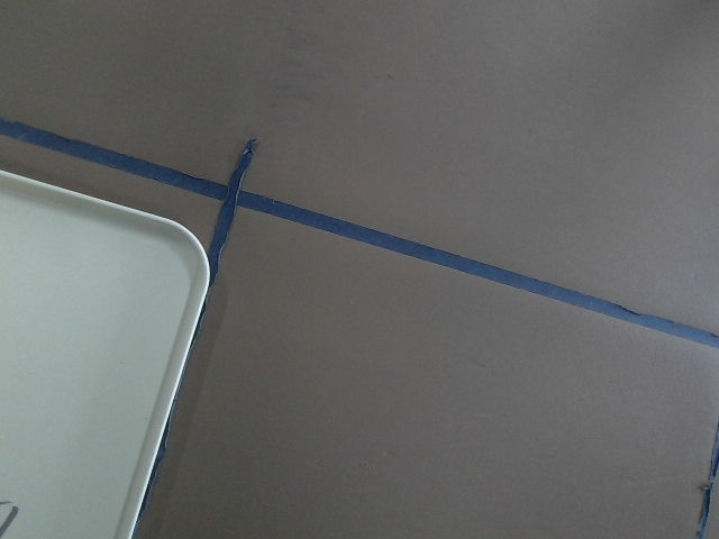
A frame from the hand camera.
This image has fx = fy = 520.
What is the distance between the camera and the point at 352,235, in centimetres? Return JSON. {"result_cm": 34.9}
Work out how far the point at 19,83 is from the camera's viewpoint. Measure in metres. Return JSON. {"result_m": 0.310}
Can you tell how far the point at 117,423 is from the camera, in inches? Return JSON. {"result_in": 12.2}
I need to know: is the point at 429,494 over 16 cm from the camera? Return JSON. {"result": true}
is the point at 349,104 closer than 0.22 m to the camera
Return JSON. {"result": false}
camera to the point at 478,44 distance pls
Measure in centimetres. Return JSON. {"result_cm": 37.4}
